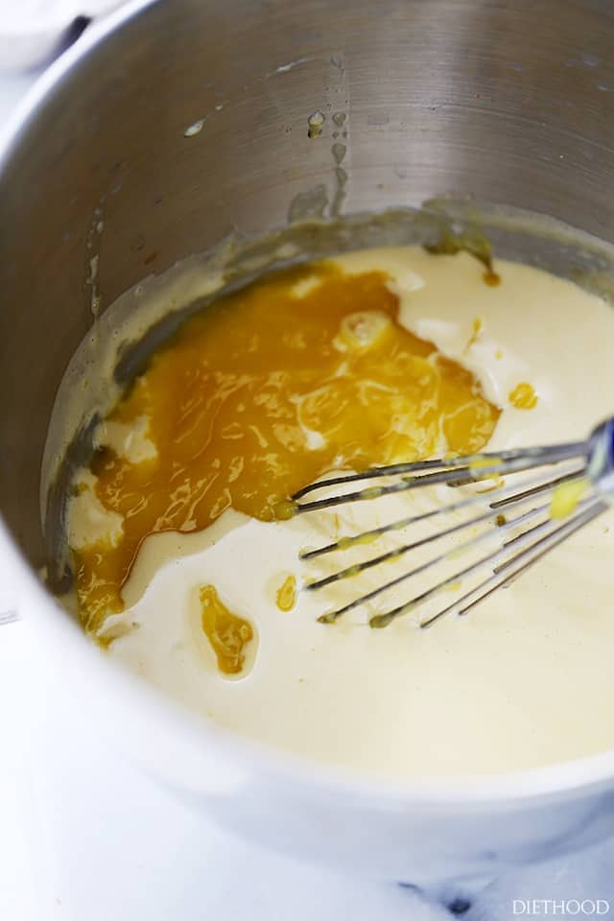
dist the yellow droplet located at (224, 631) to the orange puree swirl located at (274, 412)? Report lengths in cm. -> 8.0 centimetres
